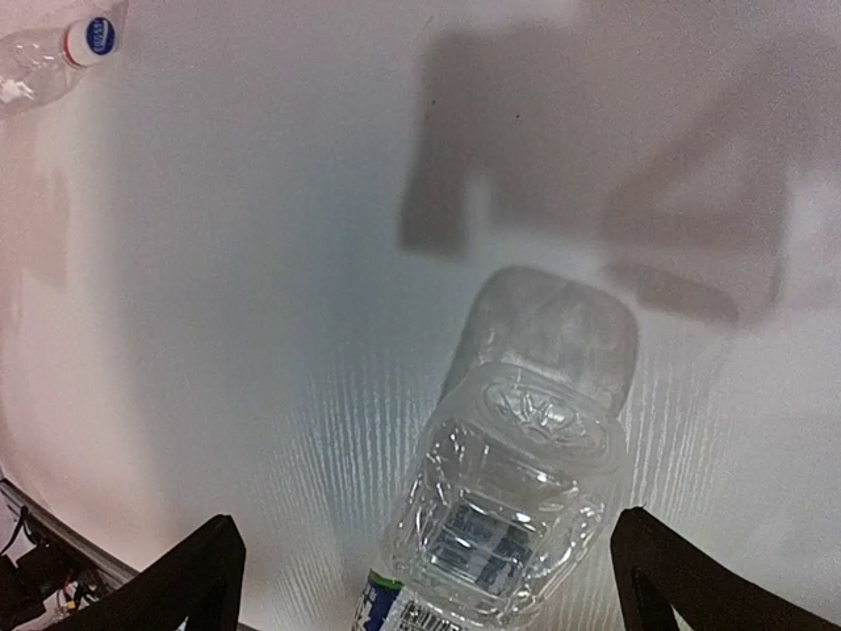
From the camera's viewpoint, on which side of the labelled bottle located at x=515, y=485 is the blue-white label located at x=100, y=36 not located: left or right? Right
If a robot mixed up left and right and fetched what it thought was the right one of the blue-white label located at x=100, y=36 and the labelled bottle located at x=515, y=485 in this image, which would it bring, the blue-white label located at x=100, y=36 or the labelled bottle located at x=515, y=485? The blue-white label
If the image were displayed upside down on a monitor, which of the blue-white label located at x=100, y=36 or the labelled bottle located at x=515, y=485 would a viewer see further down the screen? The blue-white label
